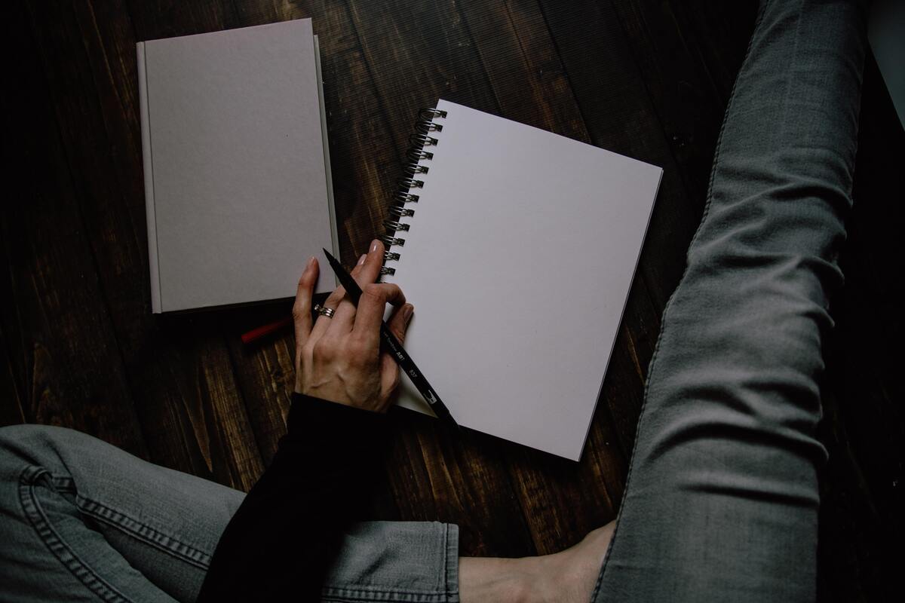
[request] What is the true length of the black pen located at 394,347, not its size in pixels, in centimetres?
[reply] 17.2 cm
[request] What is the true length of the book spine located at 148,188, not its size in pixels, in centimetres?
[reply] 22.0 cm
[request] Give the depth of the black pen located at 394,347 relative to the camera. Measure in centimetres.
[reply] 49.6 cm
[request] So how far is the black pen located at 394,347 from the book spine located at 148,188, in centimetres?
[reply] 23.9 cm
[request] Estimate the distance from the camera to the book spine located at 148,188. Measure in centimetres.
[reply] 51.7 cm
[request] How wide must the gripper open to fit around the black pen located at 394,347, in centimetres?
[reply] 1.0 cm
